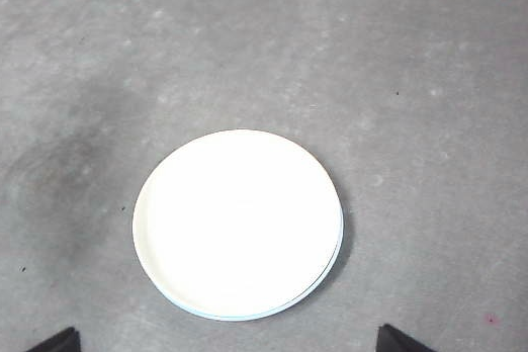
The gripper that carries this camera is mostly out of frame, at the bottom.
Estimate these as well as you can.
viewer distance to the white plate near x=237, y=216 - 472 millimetres.
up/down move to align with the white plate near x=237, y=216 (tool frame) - Down: 85 millimetres.
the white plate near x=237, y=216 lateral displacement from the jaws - Right: 9 millimetres.
